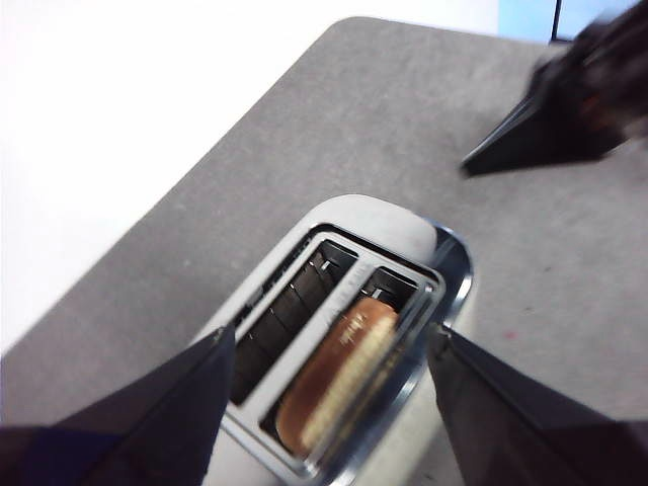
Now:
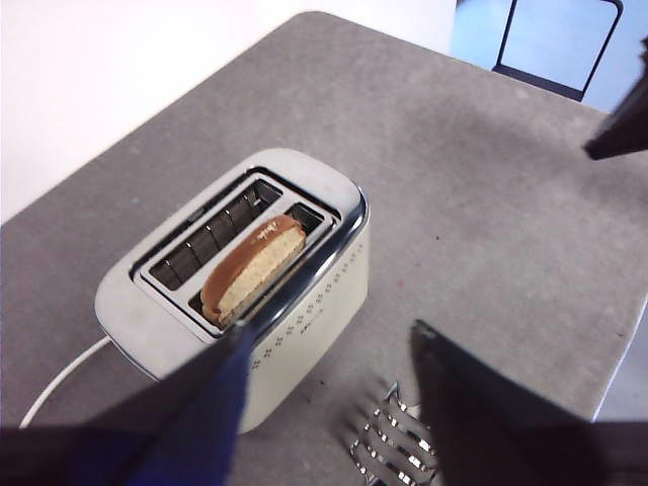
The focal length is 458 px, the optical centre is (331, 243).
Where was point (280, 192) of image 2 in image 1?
[355, 255]
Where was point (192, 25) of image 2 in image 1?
[224, 59]
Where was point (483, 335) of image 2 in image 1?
[636, 397]
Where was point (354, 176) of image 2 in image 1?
[429, 203]
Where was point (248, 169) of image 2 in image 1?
[310, 228]
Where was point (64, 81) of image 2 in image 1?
[95, 144]
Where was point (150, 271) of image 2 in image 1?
hidden
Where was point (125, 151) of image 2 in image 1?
[170, 207]
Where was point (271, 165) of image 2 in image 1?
[338, 220]
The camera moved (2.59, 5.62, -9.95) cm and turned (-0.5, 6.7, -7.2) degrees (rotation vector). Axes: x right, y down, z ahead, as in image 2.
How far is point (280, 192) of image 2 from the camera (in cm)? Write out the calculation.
In image 1: (355, 255)
Lens distortion: small
With the camera's turn undone = (355, 255) rotated by (0.5, -6.7, 7.2) degrees = (300, 251)
Disparity in y = 251 − 192 = 59 px
Pixels from centre = 251 − 243 = 8 px
Depth = (focal length × move down − pixels from centre × move ahead) / disparity = (458 × 5.62 − 8 × (-9.95)) / 59 = (2573.96 − (-79.6)) / 59 = 2653.56 / 59 = 45.0 cm
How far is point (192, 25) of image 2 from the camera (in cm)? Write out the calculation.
In image 1: (224, 59)
Lens distortion: small
With the camera's turn undone = (224, 59) rotated by (0.5, -6.7, 7.2) degrees = (191, 32)
Disparity in y = 32 − 25 = 7 px, too small to triangulate
Depth by eye ≈ 79.7 cm
